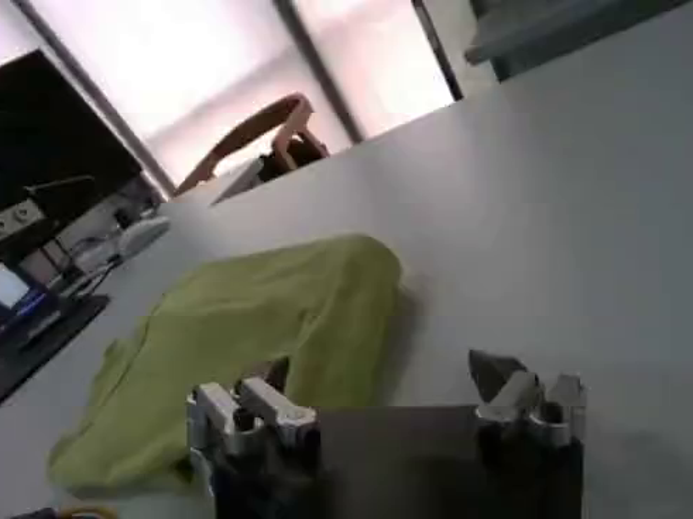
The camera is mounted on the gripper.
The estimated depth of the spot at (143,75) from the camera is 2.25 m.
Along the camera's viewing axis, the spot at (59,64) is 2.31 m out.
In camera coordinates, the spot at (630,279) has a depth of 0.21 m.
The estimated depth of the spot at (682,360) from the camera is 0.17 m.
